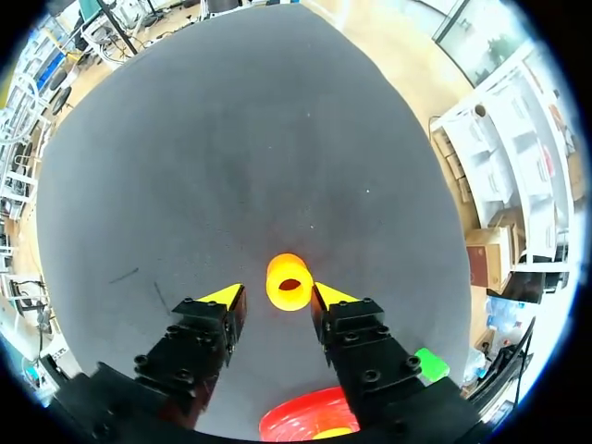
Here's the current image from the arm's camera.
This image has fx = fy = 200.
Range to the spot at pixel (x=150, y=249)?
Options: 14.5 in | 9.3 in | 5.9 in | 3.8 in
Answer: 5.9 in
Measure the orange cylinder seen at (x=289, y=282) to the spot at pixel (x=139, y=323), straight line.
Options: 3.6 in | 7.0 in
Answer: 7.0 in
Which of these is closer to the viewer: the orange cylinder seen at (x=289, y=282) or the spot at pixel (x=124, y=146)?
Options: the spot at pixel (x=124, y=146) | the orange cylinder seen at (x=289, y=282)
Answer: the orange cylinder seen at (x=289, y=282)
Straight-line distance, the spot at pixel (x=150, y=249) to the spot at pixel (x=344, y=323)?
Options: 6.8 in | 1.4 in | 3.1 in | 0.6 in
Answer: 6.8 in
